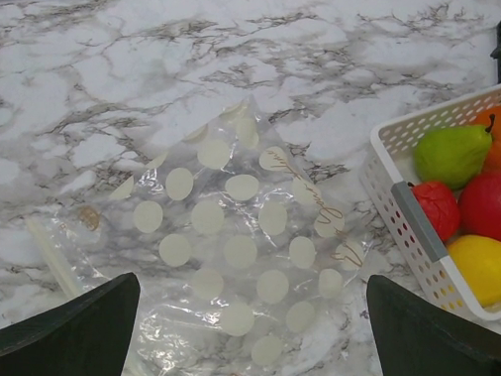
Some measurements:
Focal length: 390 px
To end up at the white slotted basket seen at (388, 169), should the food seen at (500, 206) be nudged left or right?
Answer:
Left.
Holding the green fruit seen at (450, 155) in place, would the gripper need a rightward shift to come in line with it? True or false?
Answer:
True.
